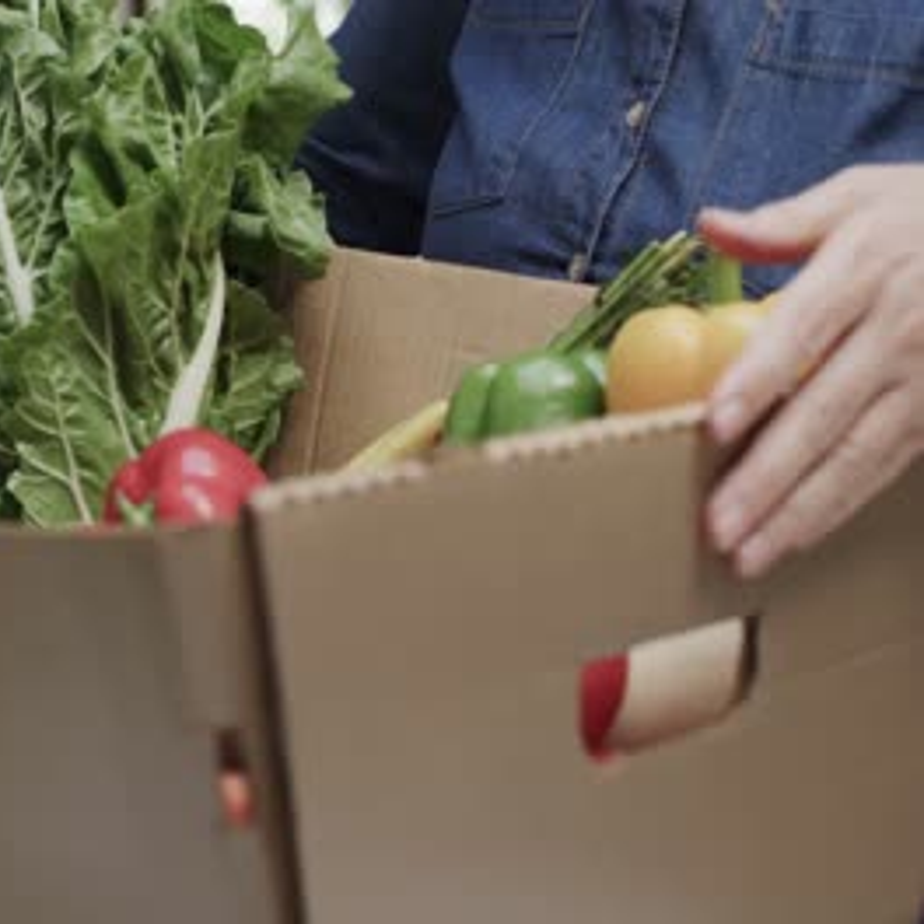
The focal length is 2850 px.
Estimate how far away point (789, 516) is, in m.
1.134
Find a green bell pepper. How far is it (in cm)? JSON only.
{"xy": [526, 397], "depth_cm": 134.2}
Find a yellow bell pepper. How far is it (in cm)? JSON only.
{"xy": [677, 355], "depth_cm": 128.7}
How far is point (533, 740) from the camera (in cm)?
108.7
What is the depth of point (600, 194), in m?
1.712
